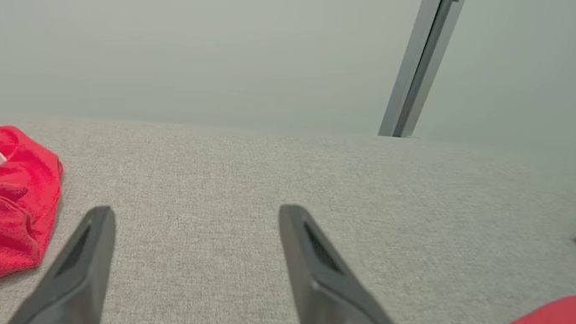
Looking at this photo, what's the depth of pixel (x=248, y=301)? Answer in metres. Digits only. 0.220
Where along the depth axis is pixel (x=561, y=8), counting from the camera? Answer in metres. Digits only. 0.721
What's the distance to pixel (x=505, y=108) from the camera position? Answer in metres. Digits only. 0.800
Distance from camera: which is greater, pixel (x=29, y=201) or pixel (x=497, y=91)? pixel (x=497, y=91)
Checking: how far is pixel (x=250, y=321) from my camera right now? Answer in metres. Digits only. 0.210
